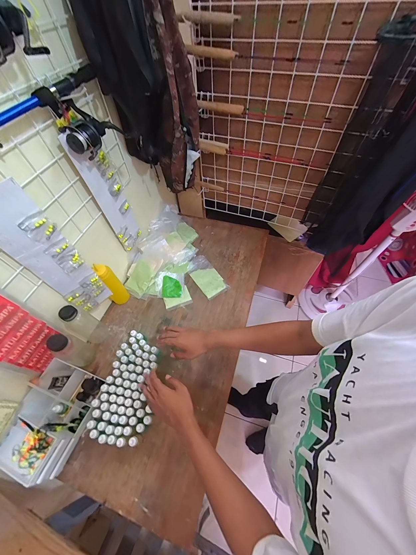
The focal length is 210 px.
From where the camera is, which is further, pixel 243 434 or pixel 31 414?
pixel 243 434

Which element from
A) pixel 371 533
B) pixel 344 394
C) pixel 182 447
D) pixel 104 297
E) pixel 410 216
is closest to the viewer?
pixel 371 533

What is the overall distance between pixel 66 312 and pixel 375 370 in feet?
2.128

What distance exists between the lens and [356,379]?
23.6cm

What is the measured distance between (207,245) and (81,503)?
88.5 cm

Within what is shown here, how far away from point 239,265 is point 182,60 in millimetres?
623

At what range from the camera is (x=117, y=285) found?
0.721 m

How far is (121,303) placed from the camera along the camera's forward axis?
2.523 feet

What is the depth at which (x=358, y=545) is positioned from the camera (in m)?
0.167

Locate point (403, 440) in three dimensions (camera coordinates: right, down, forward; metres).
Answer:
(0.160, 0.133, 0.173)

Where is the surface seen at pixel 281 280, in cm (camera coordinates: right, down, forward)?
(44.2, 1.7, 127.9)

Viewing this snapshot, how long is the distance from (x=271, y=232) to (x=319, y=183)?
1.034 ft

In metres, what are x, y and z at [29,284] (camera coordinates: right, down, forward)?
(-0.403, 0.015, 0.478)

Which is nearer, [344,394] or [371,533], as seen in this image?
[371,533]

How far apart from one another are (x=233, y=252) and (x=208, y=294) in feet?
0.739

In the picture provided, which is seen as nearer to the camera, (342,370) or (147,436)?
(342,370)

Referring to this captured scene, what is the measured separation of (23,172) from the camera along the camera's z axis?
0.425m

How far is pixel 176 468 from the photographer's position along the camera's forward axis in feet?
1.722

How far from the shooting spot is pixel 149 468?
531mm

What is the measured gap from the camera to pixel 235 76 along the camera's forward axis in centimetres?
61.1

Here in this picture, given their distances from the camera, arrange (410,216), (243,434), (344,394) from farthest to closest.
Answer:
1. (243,434)
2. (410,216)
3. (344,394)

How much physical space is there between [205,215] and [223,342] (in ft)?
2.444

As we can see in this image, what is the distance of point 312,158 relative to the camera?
2.283ft
